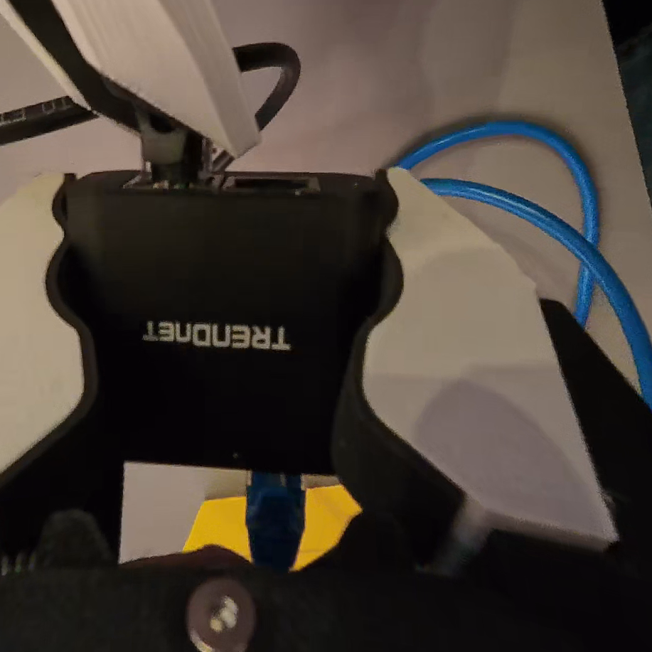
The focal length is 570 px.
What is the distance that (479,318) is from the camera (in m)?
0.091

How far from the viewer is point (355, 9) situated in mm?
229

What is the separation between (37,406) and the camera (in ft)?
0.228

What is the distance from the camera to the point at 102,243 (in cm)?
9.0

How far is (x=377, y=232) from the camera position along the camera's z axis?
0.100 meters

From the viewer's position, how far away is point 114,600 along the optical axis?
0.053 meters

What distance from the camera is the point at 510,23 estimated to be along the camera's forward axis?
0.231 meters

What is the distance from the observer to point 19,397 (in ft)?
0.229

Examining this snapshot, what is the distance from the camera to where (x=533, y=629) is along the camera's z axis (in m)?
0.058
